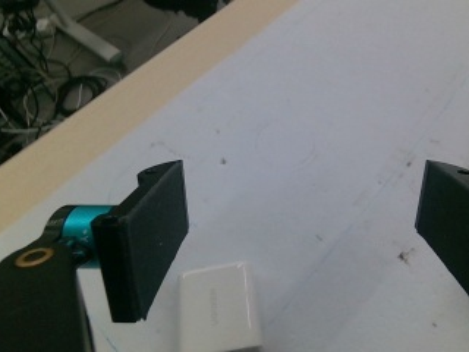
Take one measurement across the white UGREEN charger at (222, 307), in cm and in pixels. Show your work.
Real size ≈ 4.5 cm
Endpoints: (181, 307), (255, 307)
Apparent size = 255 − 181 = 74 px
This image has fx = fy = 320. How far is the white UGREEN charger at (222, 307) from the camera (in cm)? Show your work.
Distance from the camera = focal length × real size / apparent size = 320 × 4.5 / 74 = 19.5 cm
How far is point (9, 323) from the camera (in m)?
0.047
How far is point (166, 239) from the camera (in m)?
0.088
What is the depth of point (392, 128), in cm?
27.0
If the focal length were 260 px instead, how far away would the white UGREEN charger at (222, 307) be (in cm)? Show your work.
Distance from the camera = focal length × real size / apparent size = 260 × 4.5 / 74 = 15.8 cm
